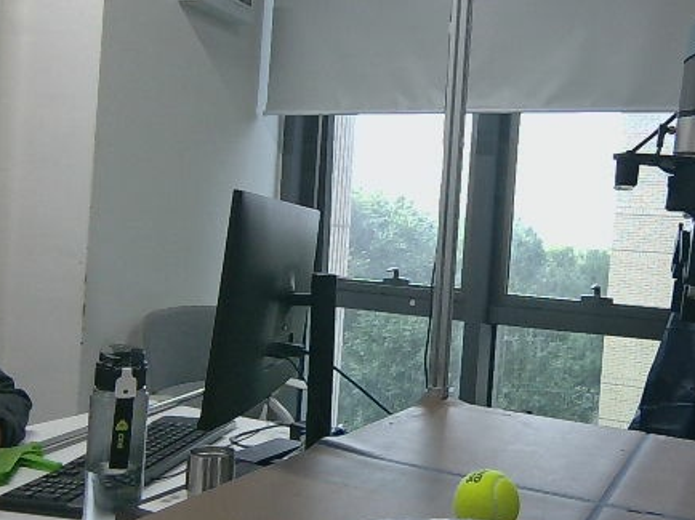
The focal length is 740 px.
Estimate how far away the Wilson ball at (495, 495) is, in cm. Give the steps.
Real size ≈ 6.2 cm
Opposite edges: (456, 491), (518, 498)
Apparent size = √((518 − 456)² + (498 − 491)²) = 62 px
Distance from the camera = focal length × real size / apparent size = 740 × 6.2 / 62 = 74.0 cm
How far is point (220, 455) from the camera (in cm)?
91.1
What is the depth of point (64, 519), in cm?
97.3
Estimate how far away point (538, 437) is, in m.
1.17
